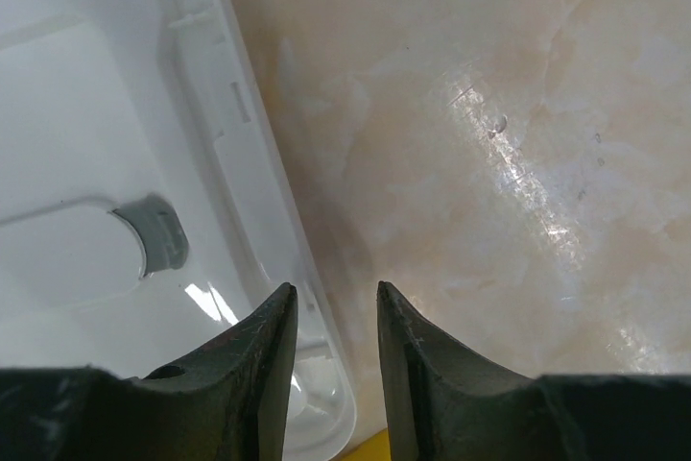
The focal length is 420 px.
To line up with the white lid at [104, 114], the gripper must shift left.
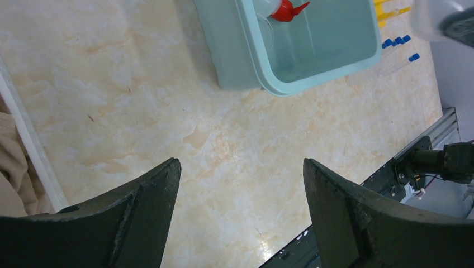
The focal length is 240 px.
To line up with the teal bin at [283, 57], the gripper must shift right.
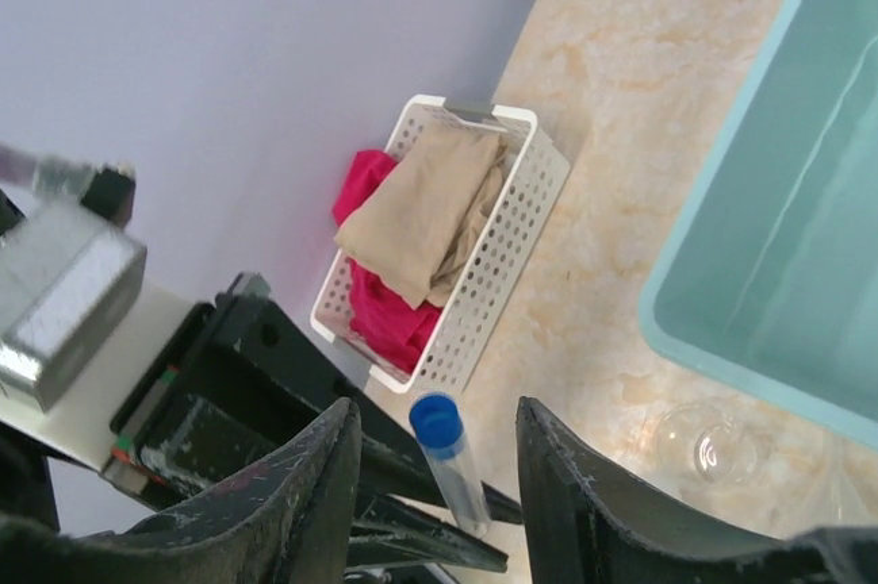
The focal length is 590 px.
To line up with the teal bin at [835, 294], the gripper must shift right.
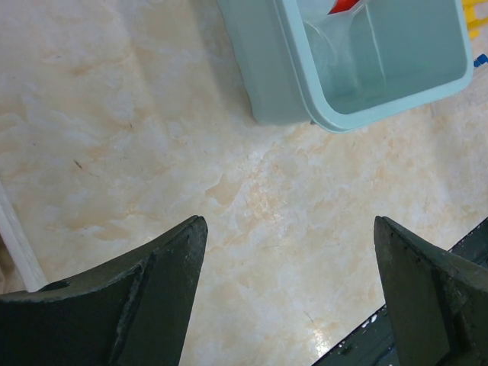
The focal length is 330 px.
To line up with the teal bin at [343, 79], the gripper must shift right.
